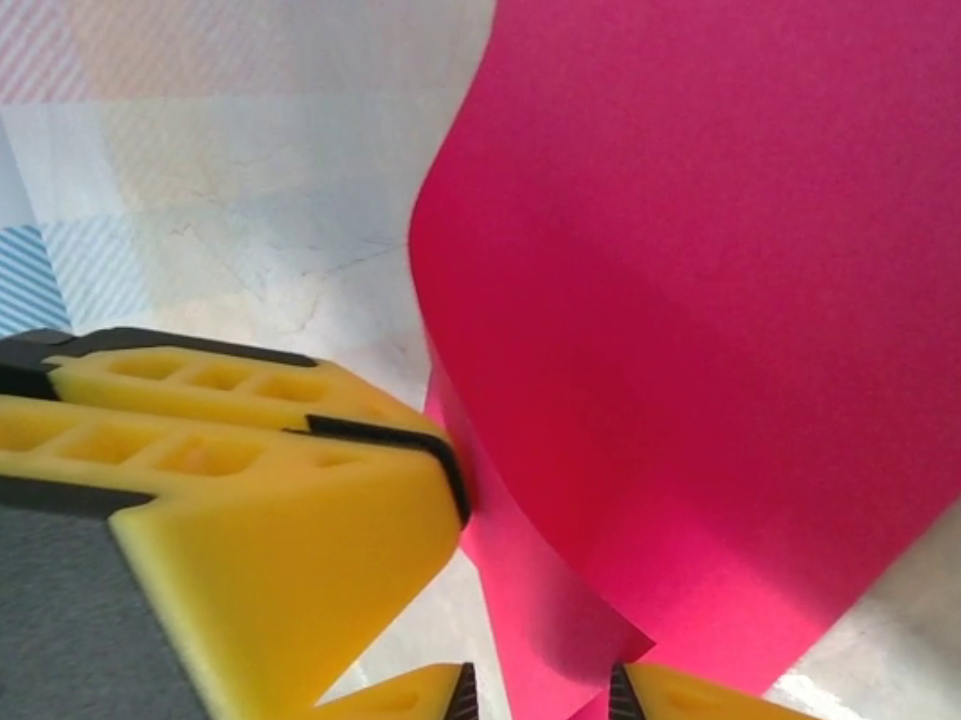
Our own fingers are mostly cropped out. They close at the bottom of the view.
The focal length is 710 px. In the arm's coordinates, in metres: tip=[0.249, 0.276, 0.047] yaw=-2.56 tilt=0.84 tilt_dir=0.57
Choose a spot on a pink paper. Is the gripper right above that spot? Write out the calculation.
Pink paper: pixel (765, 260)
Where the gripper would land: (690, 596)
Gap right in the picture ≈ 0.003 m
Gap up in the picture ≈ 0.052 m
Picture right, in the arm's axes = (cos(yaw), sin(yaw)) = (cos(-2.56), sin(-2.56)) = (-0.836, -0.549)
Picture up, in the arm's axes = (-sin(yaw), cos(yaw)) = (0.549, -0.836)
Move = gap right × picture right + gap up × picture up = 0.003 × (-0.836, -0.549) + 0.052 × (0.549, -0.836) = (0.026, -0.045) m
New position = tip + move = (0.249, 0.276) + (0.026, -0.045) = (0.275, 0.231) m
Length of the move = √(0.026² + (-0.045)²) = 0.052 m
Lined up (within 0.02 m)? 0.052 ≥ 0.02, so no
